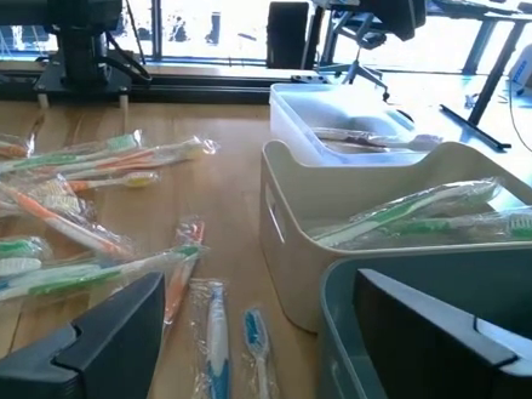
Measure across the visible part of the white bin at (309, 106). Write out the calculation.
True span ≈ 16.7 cm
Opposite edges: (271, 123), (414, 126)
Span in pixels = sqrt((414 - 271)^2 + (126 - 123)^2) = 143 px
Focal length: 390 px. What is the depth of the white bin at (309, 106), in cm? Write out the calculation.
Depth = focal length * true span / span in pixels = 390 * 16.7 / 143 = 45.5 cm
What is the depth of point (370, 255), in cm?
21.4
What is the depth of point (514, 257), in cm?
23.4
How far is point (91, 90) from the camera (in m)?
0.530
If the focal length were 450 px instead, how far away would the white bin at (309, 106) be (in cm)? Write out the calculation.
Depth = focal length * true span / span in pixels = 450 * 16.7 / 143 = 52.6 cm
